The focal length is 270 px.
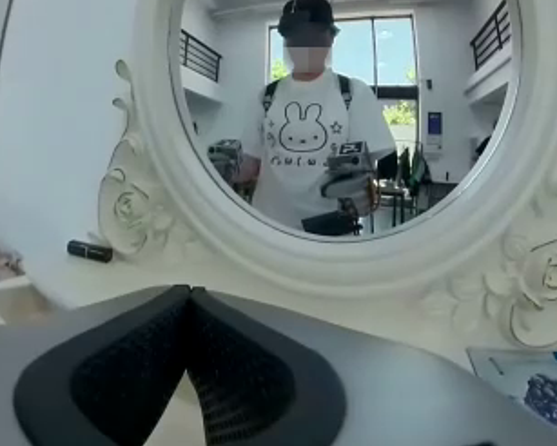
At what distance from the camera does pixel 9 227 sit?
0.574 meters

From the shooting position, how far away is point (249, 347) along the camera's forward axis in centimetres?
8.6

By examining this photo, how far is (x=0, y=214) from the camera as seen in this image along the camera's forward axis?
23.05 inches

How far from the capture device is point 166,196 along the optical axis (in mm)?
341

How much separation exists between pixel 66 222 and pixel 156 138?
35.8cm

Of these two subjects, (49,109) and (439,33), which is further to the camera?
(49,109)

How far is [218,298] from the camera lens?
11.0 cm

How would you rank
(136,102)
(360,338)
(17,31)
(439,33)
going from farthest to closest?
(17,31) > (136,102) > (439,33) > (360,338)

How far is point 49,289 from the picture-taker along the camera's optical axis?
26.7 centimetres

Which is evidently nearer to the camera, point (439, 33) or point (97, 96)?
point (439, 33)

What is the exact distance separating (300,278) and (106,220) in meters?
0.303

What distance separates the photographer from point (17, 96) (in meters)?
0.480

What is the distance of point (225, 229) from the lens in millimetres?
315

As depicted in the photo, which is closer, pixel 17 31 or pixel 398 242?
pixel 398 242

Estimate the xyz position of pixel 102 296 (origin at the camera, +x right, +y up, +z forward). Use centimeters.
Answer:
(-20.3, -10.1, 29.4)

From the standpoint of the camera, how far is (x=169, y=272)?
36.6cm

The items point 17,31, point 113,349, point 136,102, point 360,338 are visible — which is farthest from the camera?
point 17,31

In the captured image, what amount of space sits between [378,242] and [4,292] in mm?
466

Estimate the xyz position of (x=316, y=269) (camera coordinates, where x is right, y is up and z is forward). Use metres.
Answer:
(0.039, -0.047, 0.297)

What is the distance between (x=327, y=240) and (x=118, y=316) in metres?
0.259

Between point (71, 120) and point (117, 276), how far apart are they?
0.357 m

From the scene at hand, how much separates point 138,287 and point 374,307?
28.0 centimetres

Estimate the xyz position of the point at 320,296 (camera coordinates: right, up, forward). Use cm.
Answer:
(4.5, -7.7, 30.6)
